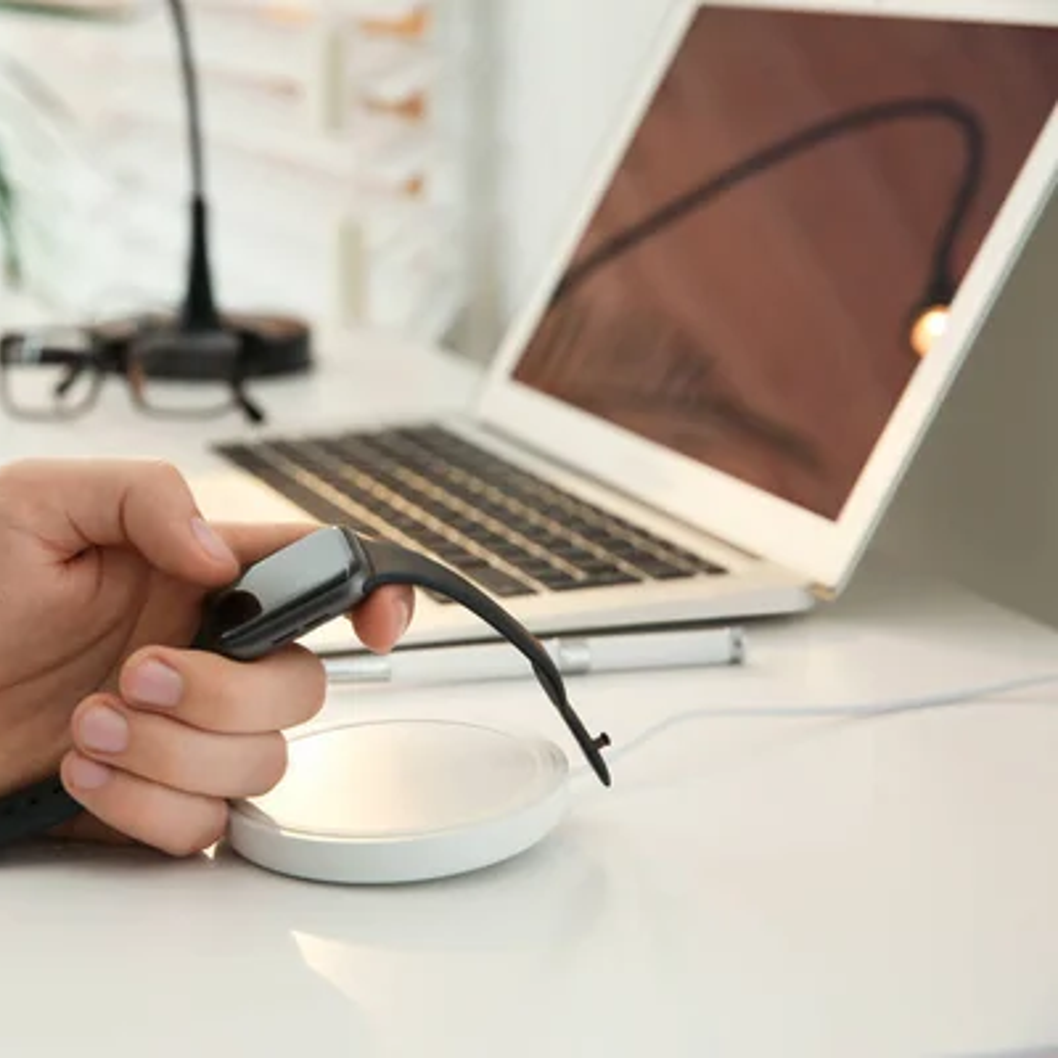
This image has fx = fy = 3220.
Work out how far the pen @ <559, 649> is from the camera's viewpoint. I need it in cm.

104.2 centimeters

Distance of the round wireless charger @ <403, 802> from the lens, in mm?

907 millimeters

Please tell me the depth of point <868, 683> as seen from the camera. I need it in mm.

1033 millimeters

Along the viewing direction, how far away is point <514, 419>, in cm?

134.8 centimeters

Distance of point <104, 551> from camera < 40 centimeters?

No

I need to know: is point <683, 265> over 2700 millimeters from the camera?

No

